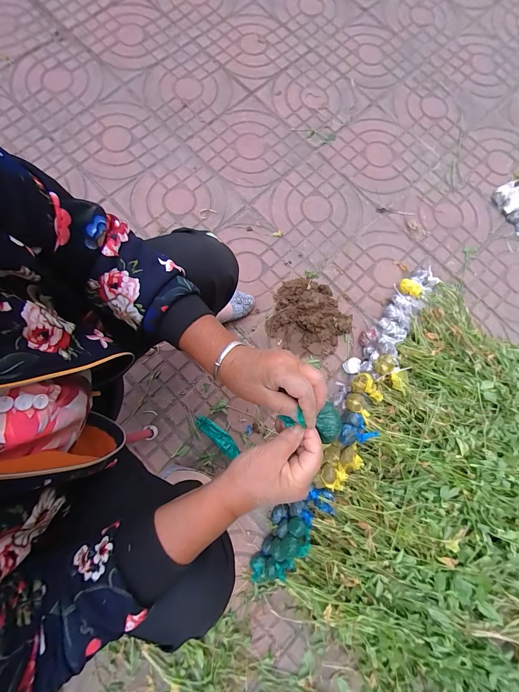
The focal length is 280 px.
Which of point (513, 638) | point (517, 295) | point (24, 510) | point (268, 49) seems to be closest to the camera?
point (24, 510)

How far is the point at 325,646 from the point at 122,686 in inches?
18.75

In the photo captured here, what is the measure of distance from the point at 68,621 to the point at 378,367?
67.6cm

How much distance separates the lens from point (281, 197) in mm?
882

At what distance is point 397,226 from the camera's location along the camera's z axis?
0.890 metres

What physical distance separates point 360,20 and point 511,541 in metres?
1.680

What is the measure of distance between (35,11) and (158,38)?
0.394 meters

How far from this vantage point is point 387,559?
0.649m

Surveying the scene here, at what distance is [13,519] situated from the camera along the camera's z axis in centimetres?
20.6

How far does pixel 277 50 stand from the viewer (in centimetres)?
95.5

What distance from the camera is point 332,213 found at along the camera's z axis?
0.881m

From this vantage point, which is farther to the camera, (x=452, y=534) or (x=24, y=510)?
(x=452, y=534)

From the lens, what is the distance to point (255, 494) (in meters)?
0.261

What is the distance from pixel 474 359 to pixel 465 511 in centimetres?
38.0

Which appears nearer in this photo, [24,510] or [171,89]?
[24,510]

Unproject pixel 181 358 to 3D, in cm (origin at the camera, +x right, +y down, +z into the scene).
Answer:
(-21.6, 3.5, 77.1)

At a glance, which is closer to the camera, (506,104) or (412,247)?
(412,247)

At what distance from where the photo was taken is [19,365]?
0.216 meters

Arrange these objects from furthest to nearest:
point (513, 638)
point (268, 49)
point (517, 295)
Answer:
point (268, 49)
point (517, 295)
point (513, 638)

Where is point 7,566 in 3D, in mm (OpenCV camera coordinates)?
(-185, 162, 203)

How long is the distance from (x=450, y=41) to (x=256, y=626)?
196.5 cm

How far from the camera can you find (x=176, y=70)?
0.908 m

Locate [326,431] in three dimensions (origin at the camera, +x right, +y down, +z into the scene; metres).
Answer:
(0.071, 0.090, 0.291)
